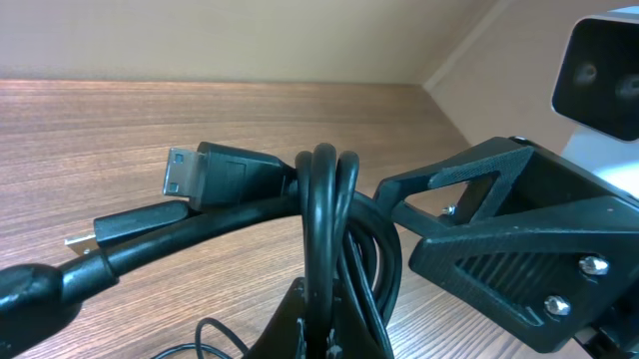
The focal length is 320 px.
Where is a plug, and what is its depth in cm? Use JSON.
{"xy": [225, 176], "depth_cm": 9.9}
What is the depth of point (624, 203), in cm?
11.7
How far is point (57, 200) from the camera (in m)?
0.371
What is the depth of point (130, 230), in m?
0.093
